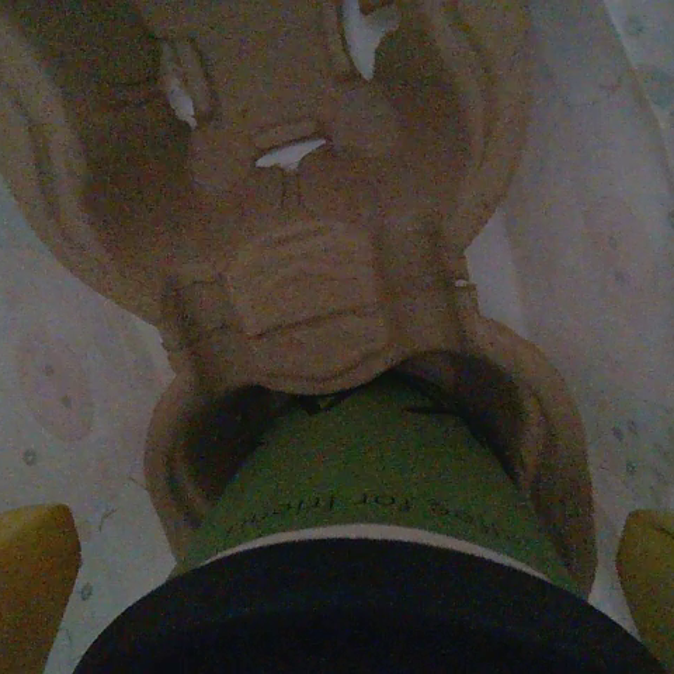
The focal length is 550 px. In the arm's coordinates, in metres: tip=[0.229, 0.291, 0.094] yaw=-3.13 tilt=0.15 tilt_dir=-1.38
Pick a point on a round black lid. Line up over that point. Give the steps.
Round black lid: at (360, 618)
Where the gripper would land: (356, 366)
Gap right in the picture ≈ 0.002 m
Gap up in the picture ≈ 0.015 m (as if seen from straight overhead; perspective puts the point's pixel below the landing spot)
Picture right, in the arm's axes = (cos(yaw), sin(yaw)) = (cos(-3.13), sin(-3.13)) = (-1.000, -0.012)
Picture up, in the arm's axes = (-sin(yaw), cos(yaw)) = (0.012, -1.000)
Move = gap right · picture right + gap up · picture up = 0.002 · (-1.000, -0.012) + 0.015 · (0.012, -1.000) = (-0.002, -0.015) m
New position = tip + move = (0.229, 0.291) + (-0.002, -0.015) = (0.227, 0.276) m
Distance to move = √((-0.002)² + (-0.015)²) = 0.015 m
Already lined up (within 0.02 m)? 0.015 < 0.02, so yes
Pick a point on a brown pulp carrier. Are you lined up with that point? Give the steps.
Brown pulp carrier: at (304, 267)
Where the gripper would land: (356, 366)
Gap right in the picture ≈ -0.011 m
Gap up in the picture ≈ 0.038 m
Picture right, in the arm's axes = (cos(yaw), sin(yaw)) = (cos(-3.13), sin(-3.13)) = (-1.000, -0.012)
Picture up, in the arm's axes = (-sin(yaw), cos(yaw)) = (0.012, -1.000)
Move = gap right · picture right + gap up · picture up = -0.011 · (-1.000, -0.012) + 0.038 · (0.012, -1.000) = (0.011, -0.038) m
New position = tip + move = (0.229, 0.291) + (0.011, -0.038) = (0.240, 0.253) m
Distance to move = √(0.011² + (-0.038)²) = 0.040 m
Lined up (within 0.02 m)? 0.040 ≥ 0.02, so no
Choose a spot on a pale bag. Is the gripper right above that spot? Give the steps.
Pale bag: at (23, 323)
Where the gripper would land: (356, 366)
Gap right in the picture ≈ -0.103 m
Gap up in the picture ≈ 0.012 m
Picture right, in the arm's axes = (cos(yaw), sin(yaw)) = (cos(-3.13), sin(-3.13)) = (-1.000, -0.012)
Picture up, in the arm's axes = (-sin(yaw), cos(yaw)) = (0.012, -1.000)
Move = gap right · picture right + gap up · picture up = -0.103 · (-1.000, -0.012) + 0.012 · (0.012, -1.000) = (0.103, -0.011) m
New position = tip + move = (0.229, 0.291) + (0.103, -0.011) = (0.332, 0.280) m
Distance to move = √(0.103² + (-0.011)²) = 0.104 m
Lined up (within 0.02 m)? 0.104 ≥ 0.02, so no
